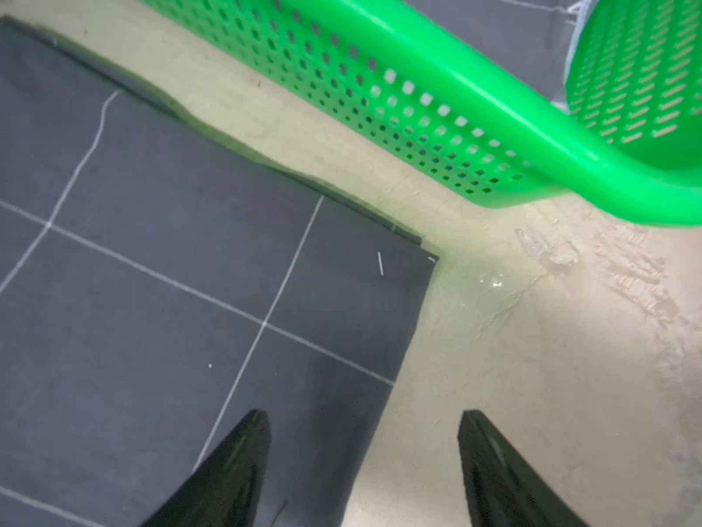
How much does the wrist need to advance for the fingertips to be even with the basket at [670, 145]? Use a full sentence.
Along where the gripper points, the separation between its tips and the basket at [670, 145] is 0.063 meters.

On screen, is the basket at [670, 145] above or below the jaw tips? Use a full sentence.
In the frame, the basket at [670, 145] is above the jaw tips.

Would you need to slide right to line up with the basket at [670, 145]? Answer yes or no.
yes

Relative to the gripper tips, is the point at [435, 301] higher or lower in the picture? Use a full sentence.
The point at [435, 301] is higher in the picture.

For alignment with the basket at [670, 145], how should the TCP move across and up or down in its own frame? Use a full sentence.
To line the gripper up with the basket at [670, 145] in its own frame, it should move 0.121 meters to the right and 0.074 meters up.

